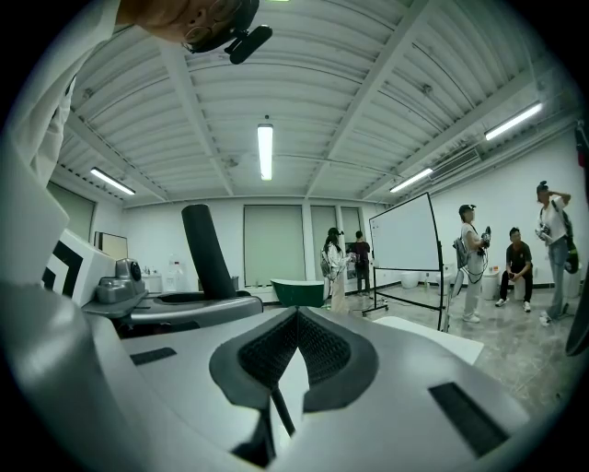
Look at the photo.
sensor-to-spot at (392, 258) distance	7 ft
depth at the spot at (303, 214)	15 ft
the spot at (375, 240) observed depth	9 ft
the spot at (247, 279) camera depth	13 ft
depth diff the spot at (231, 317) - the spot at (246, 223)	-14 ft
